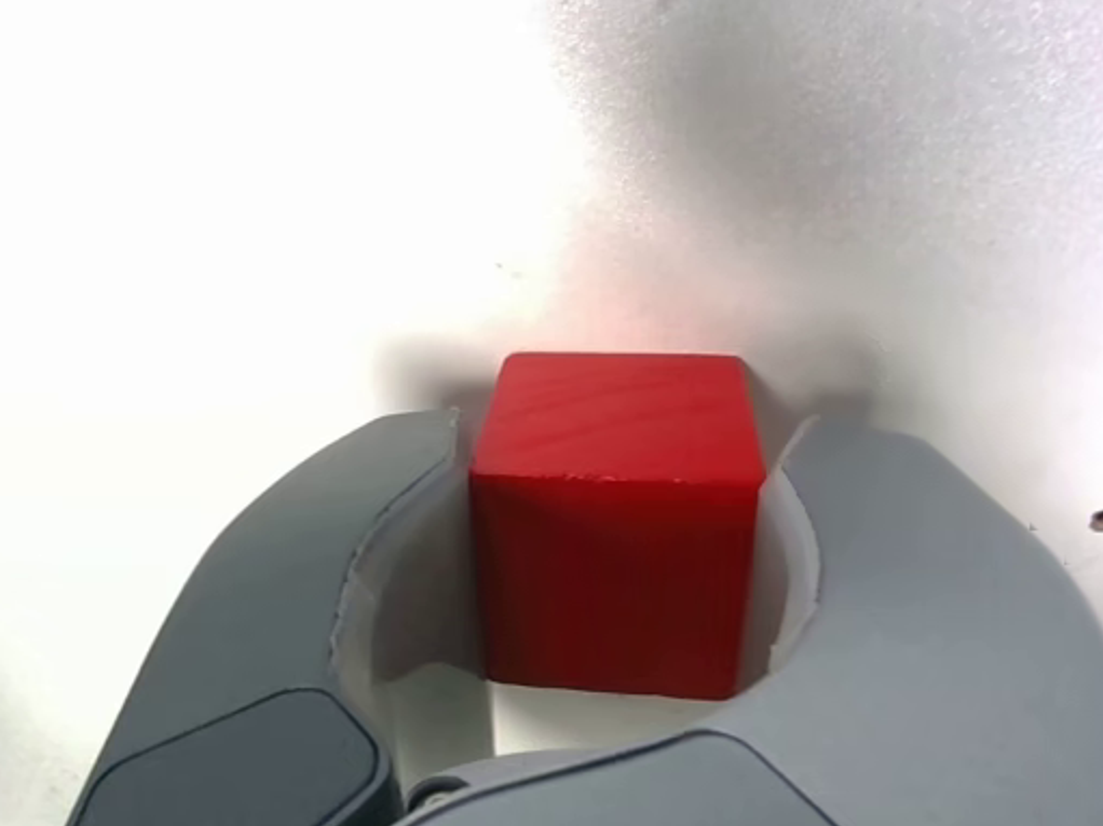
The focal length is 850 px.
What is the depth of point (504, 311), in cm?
14.4
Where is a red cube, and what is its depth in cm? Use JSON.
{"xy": [611, 518], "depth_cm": 11.2}
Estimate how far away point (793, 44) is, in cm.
11.3
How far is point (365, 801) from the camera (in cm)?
6.7
